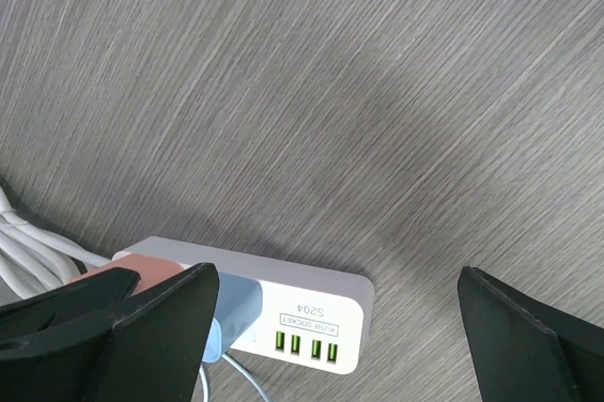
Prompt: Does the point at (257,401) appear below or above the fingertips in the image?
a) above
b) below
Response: b

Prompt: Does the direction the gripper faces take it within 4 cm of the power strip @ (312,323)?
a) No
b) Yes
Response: a

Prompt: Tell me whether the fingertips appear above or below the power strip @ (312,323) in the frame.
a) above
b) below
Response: a

